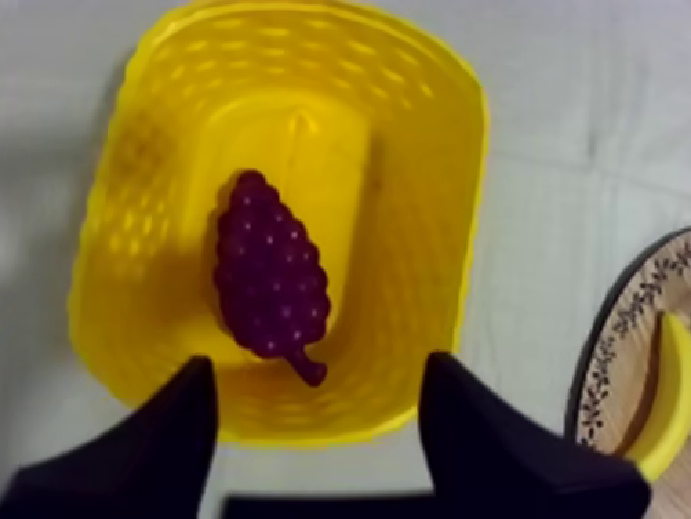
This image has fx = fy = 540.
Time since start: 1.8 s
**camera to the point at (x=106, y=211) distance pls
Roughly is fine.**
25 cm.

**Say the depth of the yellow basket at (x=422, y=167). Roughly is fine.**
33 cm.

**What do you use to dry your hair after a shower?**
A towel or hair dryer

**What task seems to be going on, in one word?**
Sorting

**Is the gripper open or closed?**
It's open

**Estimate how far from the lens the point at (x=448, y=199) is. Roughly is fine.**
29 cm.

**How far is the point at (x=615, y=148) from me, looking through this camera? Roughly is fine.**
40 cm.

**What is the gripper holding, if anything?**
The gripper isn't holding anything.

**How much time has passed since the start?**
1.8 seconds

